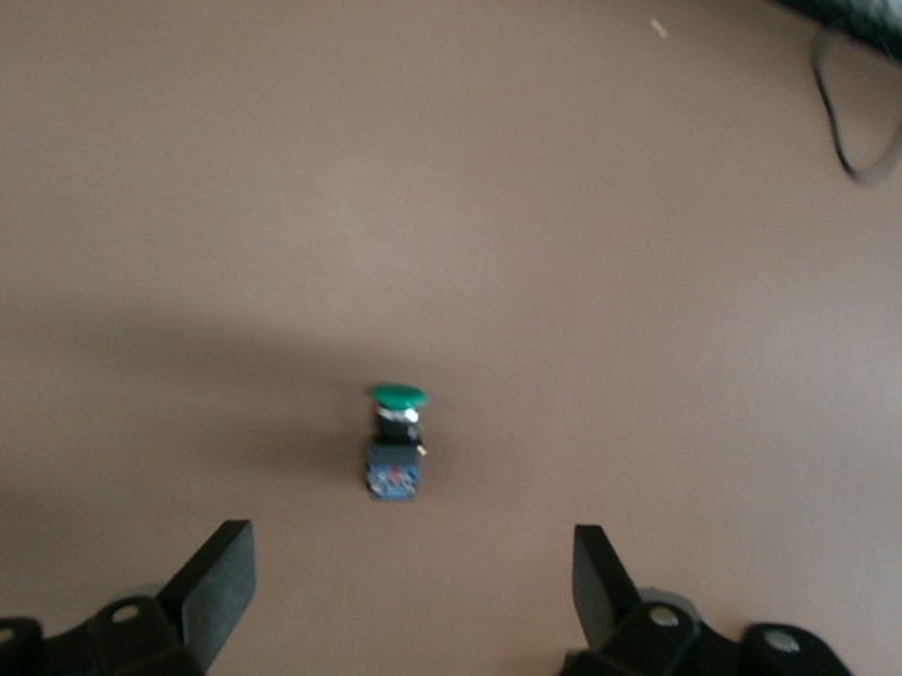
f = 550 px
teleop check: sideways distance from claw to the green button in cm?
Looks like 2.7 centimeters to the left.
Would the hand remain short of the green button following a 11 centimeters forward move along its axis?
Yes.
